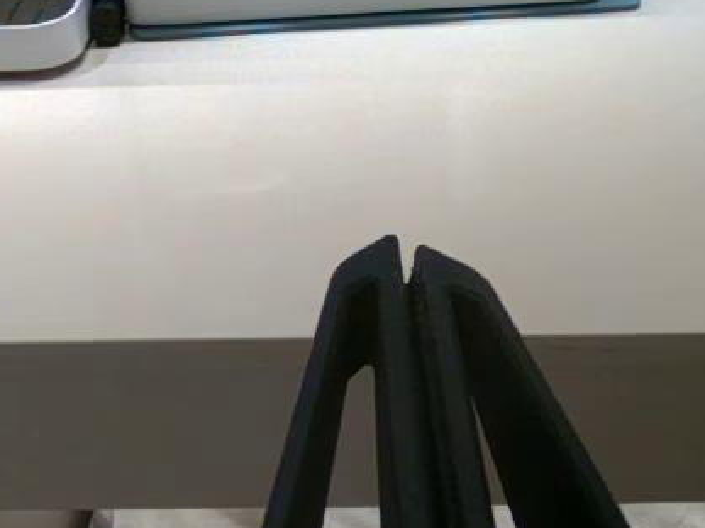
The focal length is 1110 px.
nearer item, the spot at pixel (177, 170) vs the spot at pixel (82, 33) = the spot at pixel (177, 170)
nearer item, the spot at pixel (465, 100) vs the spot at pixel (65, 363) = the spot at pixel (65, 363)
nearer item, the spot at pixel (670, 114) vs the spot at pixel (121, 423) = the spot at pixel (121, 423)
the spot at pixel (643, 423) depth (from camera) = 44.2 cm
